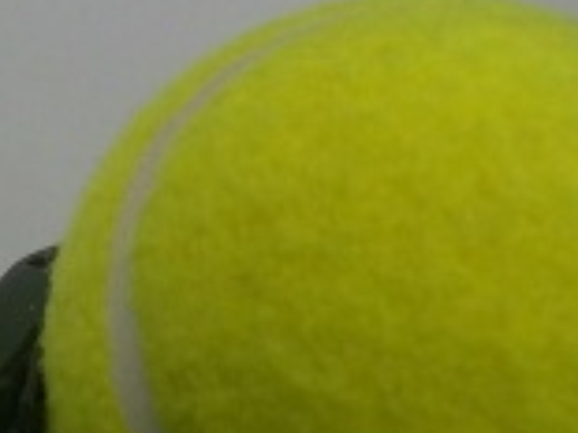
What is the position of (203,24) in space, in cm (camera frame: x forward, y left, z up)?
(22.0, 2.3, 5.1)

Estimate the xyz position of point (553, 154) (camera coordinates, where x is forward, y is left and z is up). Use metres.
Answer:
(0.043, -0.014, 0.003)

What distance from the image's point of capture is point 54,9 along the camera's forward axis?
0.209 metres

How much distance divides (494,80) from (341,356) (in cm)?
1.8

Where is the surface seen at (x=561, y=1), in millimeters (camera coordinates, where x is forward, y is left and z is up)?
(261, -86, 67)

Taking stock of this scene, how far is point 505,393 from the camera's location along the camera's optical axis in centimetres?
4.0

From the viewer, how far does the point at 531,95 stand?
0.149 feet

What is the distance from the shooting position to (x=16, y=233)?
0.186 meters

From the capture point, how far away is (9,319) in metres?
0.082

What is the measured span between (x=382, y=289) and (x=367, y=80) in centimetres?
1.2

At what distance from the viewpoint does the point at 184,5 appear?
220 millimetres

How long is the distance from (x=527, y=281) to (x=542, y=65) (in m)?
0.014

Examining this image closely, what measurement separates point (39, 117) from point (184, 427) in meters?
0.167

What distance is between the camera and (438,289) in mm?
41

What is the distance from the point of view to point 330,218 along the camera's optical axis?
4.2cm

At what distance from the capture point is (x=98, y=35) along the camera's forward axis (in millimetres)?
210
